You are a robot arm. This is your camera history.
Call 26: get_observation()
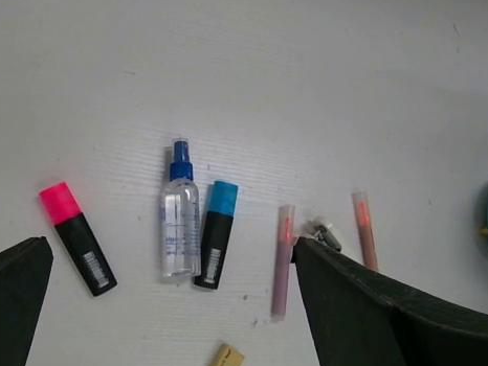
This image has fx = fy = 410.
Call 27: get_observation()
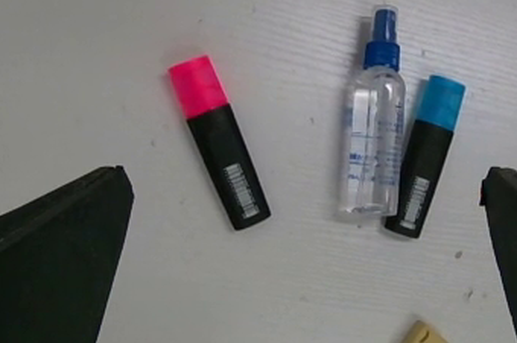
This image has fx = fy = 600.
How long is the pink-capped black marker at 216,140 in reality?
10.4 cm.
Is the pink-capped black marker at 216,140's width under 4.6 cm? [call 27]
Yep.
